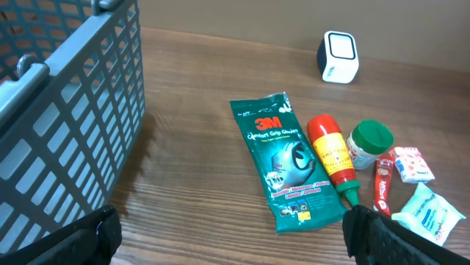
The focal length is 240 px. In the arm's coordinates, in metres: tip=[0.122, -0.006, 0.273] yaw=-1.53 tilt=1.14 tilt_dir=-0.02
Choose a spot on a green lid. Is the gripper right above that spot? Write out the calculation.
Green lid: pixel (372, 136)
Going straight down, the gripper lands: below the picture
Offset right in the picture ≈ 0.274 m
Offset up in the picture ≈ 0.229 m
Picture right, in the arm's axes = (cos(yaw), sin(yaw)) = (cos(-1.53), sin(-1.53)) = (0.041, -0.999)
Picture up, in the arm's axes = (-sin(yaw), cos(yaw)) = (0.999, 0.041)
Move = offset right × picture right + offset up × picture up = 0.274 × (0.041, -0.999) + 0.229 × (0.999, 0.041) = (0.240, -0.264) m
Goal = tip + move = (0.122, -0.006) + (0.240, -0.264) = (0.362, -0.270) m
Distance to move = √(0.240² + (-0.264)²) = 0.357 m
Lined up (within 0.02 m)? 0.357 ≥ 0.02, so no
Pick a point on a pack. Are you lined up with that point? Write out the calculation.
Pack: pixel (307, 207)
Going straight down, the gripper lands: below the picture
Offset right in the picture ≈ 0.152 m
Offset up in the picture ≈ 0.116 m
Picture right, in the arm's axes = (cos(yaw), sin(yaw)) = (cos(-1.53), sin(-1.53)) = (0.041, -0.999)
Picture up, in the arm's axes = (-sin(yaw), cos(yaw)) = (0.999, 0.041)
Move = offset right × picture right + offset up × picture up = 0.152 × (0.041, -0.999) + 0.116 × (0.999, 0.041) = (0.122, -0.147) m
Goal = tip + move = (0.122, -0.006) + (0.122, -0.147) = (0.244, -0.153) m
Distance to move = √(0.122² + (-0.147)²) = 0.191 m
Lined up (within 0.02 m)? 0.191 ≥ 0.02, so no
